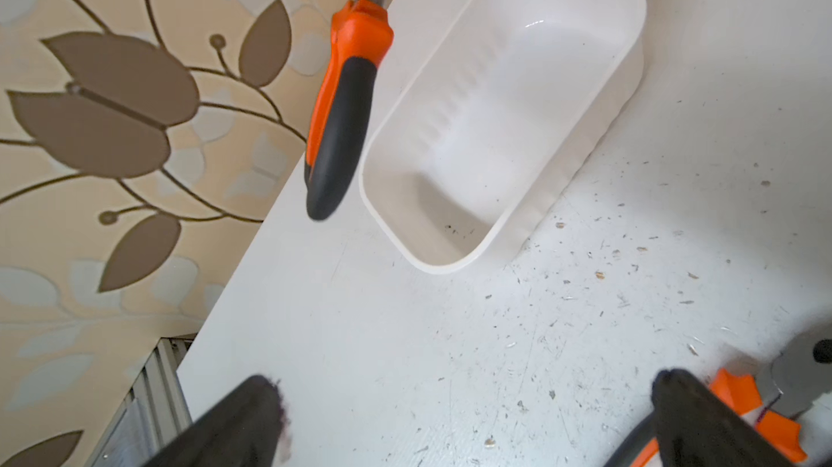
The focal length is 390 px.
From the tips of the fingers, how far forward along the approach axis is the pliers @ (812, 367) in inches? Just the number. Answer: 2.6
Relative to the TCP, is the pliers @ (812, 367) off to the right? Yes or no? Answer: Yes.
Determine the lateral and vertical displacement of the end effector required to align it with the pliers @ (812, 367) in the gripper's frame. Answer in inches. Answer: right 6.6 / down 2.8
